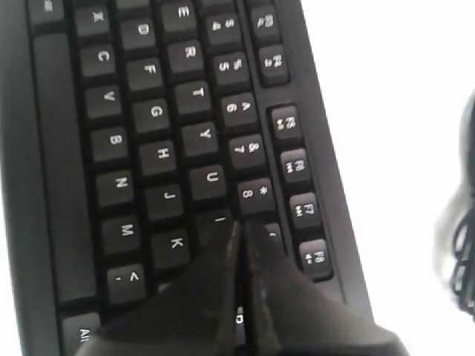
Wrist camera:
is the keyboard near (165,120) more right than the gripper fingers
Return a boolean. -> false
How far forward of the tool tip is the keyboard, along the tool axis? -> 2.1 inches
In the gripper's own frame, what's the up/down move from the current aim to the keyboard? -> 1.4 inches up
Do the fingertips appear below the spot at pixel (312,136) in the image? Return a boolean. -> true
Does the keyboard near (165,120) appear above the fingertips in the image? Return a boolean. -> true
